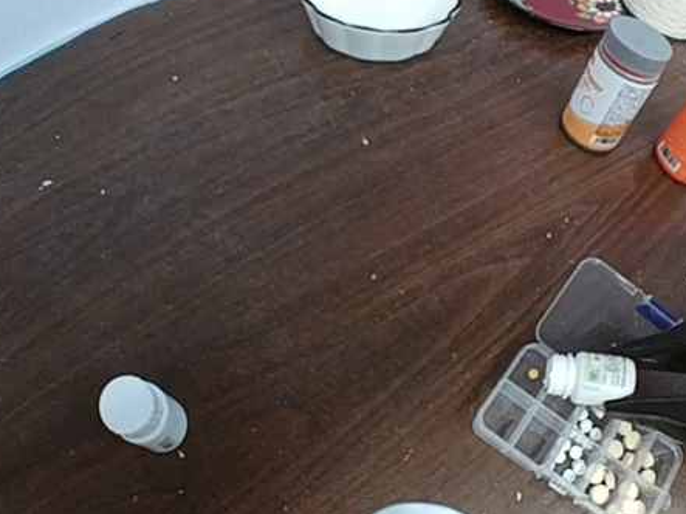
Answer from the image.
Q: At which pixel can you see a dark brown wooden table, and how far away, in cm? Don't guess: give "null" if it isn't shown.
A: <242, 211>, 35.4 cm
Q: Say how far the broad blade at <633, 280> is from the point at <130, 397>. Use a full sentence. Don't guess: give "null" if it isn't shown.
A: null
